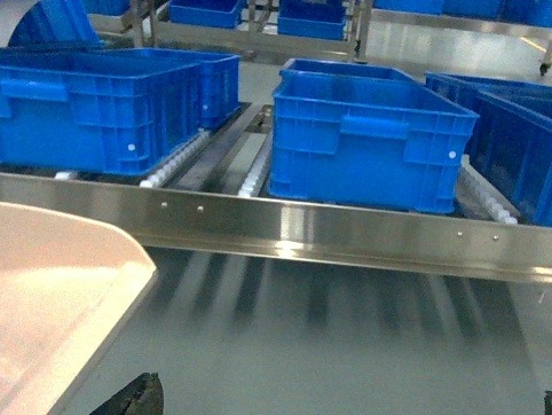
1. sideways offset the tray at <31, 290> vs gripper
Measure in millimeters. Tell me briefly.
186 mm to the left, roughly.
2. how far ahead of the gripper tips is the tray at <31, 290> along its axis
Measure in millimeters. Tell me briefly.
Something like 167 mm.
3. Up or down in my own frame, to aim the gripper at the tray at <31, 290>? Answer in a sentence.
The gripper should go down.
